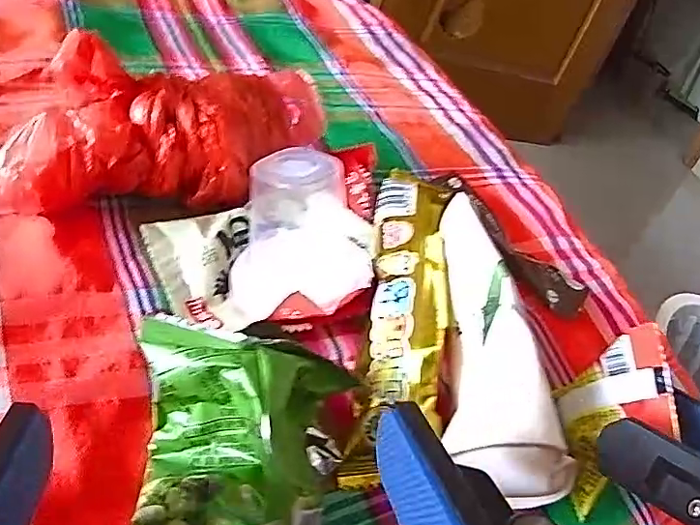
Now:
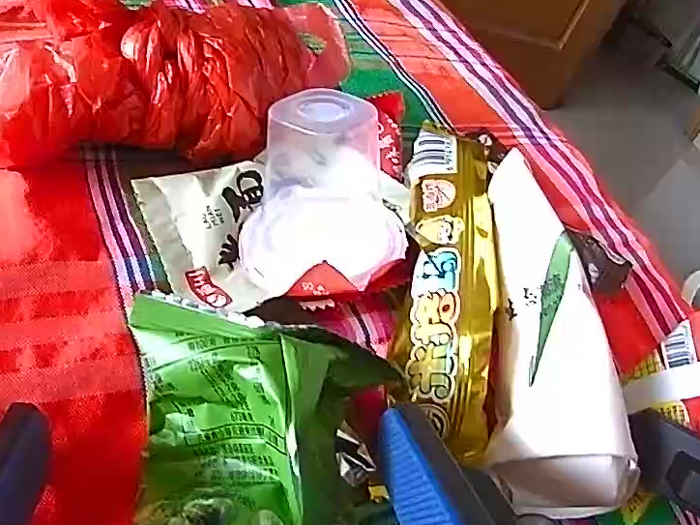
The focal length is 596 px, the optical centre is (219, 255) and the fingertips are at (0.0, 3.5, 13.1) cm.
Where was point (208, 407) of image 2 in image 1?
[202, 405]
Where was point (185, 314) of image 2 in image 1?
[182, 332]
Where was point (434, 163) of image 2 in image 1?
[396, 207]
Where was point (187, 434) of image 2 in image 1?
[185, 428]
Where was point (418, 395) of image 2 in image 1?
[376, 400]
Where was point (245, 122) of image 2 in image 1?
[235, 175]
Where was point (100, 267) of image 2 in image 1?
[114, 297]
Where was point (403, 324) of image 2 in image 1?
[365, 342]
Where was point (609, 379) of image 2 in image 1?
[538, 383]
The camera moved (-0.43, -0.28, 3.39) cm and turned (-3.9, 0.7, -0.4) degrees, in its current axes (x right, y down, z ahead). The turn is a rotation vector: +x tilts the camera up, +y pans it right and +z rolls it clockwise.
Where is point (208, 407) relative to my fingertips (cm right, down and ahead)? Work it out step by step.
In image 1: (202, 405)
Lens distortion: small
Corrected for the turn = (202, 405) rotated by (3.9, -0.7, 0.4) degrees = (194, 362)
Shift in y = 362 - 407 = -45 px
Pixels from centre = 362 - 255 = 107 px
Depth = (focal length * move down - pixels from centre * move ahead) / shift = (596 * (-0.28) - 107 * 3.39) / (-45) = (-166.88 - 362.73) / (-45) = -529.61 / (-45) = 11.8 cm
Right of the camera = (x - centre x) * depth / focal length = (208 - 219) * 11.8 / 596 = -0.2 cm
Down from the camera = (y - centre y) * depth / focal length = (407 - 255) * 11.8 / 596 = 3.0 cm
Offset = (right, down, depth) - fingertips = (-0.2, 3.0, 11.8) - (0.0, 3.5, 13.1) = (-0.2, -0.5, -1.3) cm
Between the fingers? yes
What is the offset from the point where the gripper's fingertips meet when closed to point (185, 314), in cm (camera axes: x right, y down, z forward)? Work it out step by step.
In image 1: (182, 332)
Lens distortion: small
Corrected for the turn = (182, 332) rotated by (3.9, -0.7, 0.4) degrees = (175, 291)
Shift in y = 291 - 314 = -23 px
Pixels from centre = 291 - 255 = 36 px
Depth = (focal length * move down - pixels from centre * move ahead) / shift = (596 * (-0.28) - 36 * 3.39) / (-23) = (-166.88 - 122.04) / (-23) = -288.92 / (-23) = 12.6 cm
Right of the camera = (x - centre x) * depth / focal length = (185 - 219) * 12.6 / 596 = -0.7 cm
Down from the camera = (y - centre y) * depth / focal length = (314 - 255) * 12.6 / 596 = 1.2 cm
Offset = (right, down, depth) - fingertips = (-0.7, 1.2, 12.6) - (0.0, 3.5, 13.1) = (-0.7, -2.3, -0.5) cm
Between the fingers? no
